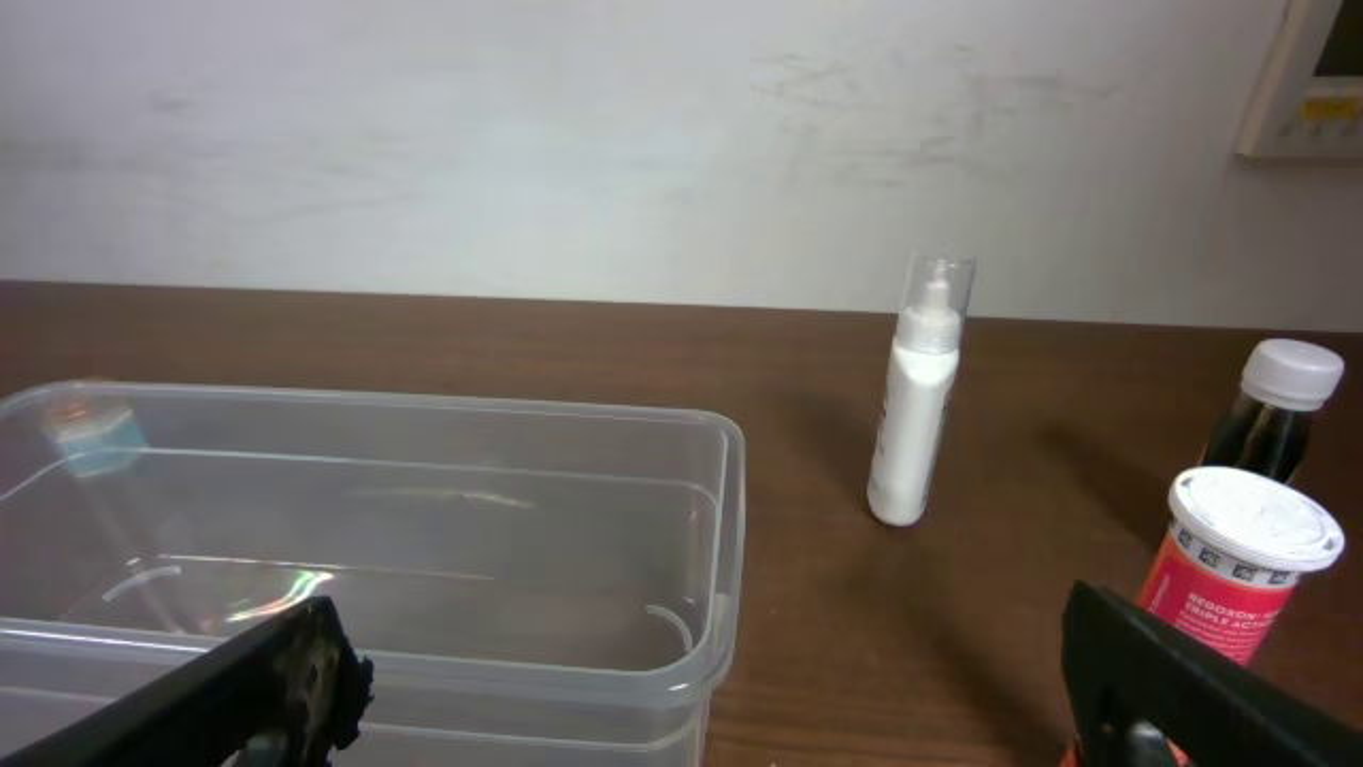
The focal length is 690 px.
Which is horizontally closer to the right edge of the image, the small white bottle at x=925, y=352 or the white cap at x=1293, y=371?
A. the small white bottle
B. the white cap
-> B. the white cap
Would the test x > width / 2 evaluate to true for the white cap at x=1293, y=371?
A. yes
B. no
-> A. yes
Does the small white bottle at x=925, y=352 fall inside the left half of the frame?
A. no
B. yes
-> A. no
